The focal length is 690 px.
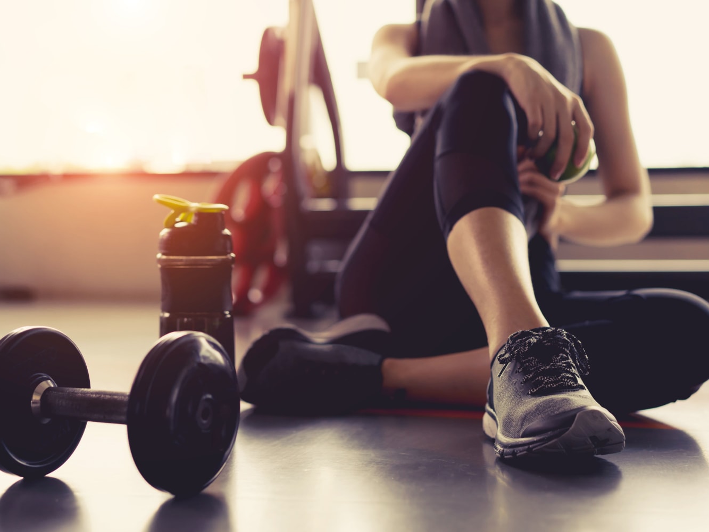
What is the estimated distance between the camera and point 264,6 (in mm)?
3429

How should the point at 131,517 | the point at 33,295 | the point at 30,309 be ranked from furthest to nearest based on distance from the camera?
the point at 33,295, the point at 30,309, the point at 131,517

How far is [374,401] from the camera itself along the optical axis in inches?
44.1

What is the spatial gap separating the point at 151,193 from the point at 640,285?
2382mm

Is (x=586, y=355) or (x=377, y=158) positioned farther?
(x=377, y=158)

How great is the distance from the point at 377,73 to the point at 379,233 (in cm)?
30

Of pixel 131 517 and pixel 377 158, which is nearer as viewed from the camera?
pixel 131 517

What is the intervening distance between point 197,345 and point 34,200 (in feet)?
11.2

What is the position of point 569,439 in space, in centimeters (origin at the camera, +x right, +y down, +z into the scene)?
(22, 18, 72)

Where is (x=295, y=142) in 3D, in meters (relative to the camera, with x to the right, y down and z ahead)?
(-0.22, -0.46, 2.59)

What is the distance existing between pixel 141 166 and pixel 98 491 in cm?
308

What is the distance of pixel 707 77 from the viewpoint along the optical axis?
312 cm

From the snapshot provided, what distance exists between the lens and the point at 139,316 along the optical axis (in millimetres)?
2773

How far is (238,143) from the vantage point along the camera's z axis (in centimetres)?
349

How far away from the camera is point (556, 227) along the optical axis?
1.23 m

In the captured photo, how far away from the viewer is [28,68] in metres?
3.55

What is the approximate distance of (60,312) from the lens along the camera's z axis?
9.64 ft

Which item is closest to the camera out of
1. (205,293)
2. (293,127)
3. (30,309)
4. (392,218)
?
(205,293)

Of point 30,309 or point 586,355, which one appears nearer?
point 586,355

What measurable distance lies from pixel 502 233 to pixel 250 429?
46 centimetres

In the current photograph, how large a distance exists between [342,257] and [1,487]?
271 centimetres

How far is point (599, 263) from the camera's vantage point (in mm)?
3318

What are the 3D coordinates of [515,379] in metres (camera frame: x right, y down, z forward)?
(0.18, 0.13, 0.79)
